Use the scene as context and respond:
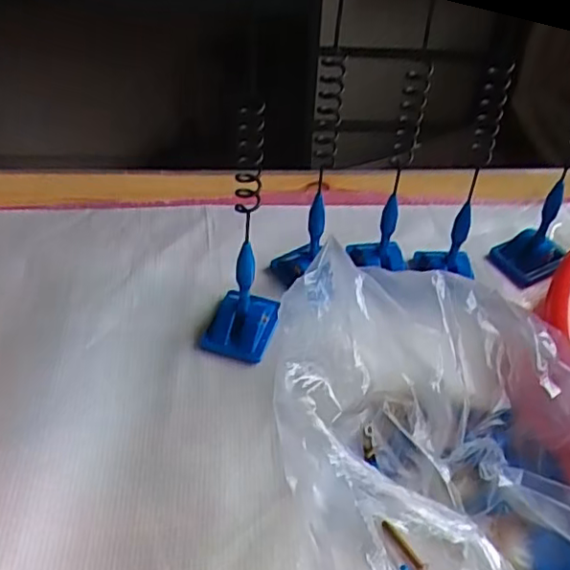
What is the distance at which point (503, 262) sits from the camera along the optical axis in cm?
40.4

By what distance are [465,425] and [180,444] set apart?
133 mm

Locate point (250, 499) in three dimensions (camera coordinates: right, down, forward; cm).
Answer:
(-1.5, 9.4, 27.7)

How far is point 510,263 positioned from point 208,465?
9.15 inches

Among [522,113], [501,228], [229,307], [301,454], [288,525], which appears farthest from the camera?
[522,113]

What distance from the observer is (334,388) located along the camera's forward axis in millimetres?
272

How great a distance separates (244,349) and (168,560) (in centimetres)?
11.3

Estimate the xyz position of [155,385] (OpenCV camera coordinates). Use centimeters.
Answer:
(-6.6, 5.2, 32.7)

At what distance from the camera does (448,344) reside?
270 millimetres

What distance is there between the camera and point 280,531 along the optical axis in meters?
0.27

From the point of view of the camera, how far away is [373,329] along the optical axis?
308 millimetres

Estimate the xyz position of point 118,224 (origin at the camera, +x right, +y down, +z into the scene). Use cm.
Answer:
(-10.9, -3.9, 42.0)

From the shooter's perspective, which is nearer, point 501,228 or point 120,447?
point 120,447

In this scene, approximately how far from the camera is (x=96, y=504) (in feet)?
0.91

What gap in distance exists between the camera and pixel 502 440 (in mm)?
281

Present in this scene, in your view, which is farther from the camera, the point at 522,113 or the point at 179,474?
the point at 522,113

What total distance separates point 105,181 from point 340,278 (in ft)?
0.70

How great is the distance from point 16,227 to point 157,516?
0.23 metres

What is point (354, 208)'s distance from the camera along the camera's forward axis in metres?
0.45

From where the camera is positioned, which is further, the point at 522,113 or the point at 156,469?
the point at 522,113

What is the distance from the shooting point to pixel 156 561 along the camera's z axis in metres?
0.26

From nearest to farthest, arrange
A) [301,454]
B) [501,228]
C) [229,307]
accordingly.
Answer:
[301,454] < [229,307] < [501,228]

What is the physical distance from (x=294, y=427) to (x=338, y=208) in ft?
0.79
